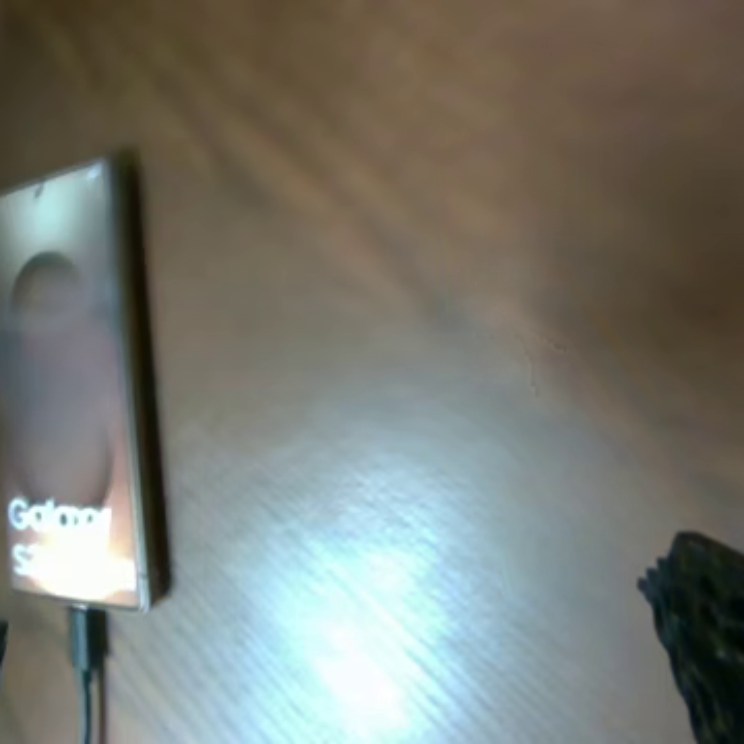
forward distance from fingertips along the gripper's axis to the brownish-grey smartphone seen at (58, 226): 17.5 cm
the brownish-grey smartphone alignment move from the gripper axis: left 9.0 cm, up 1.6 cm
